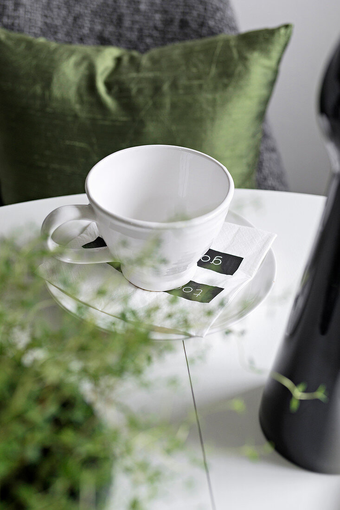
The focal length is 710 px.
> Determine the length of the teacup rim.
9.4 centimeters.
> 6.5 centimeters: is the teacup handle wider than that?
no
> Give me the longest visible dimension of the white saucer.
Roughly 15.0 centimeters at its longest.
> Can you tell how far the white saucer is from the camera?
Looks like 49.4 centimeters.
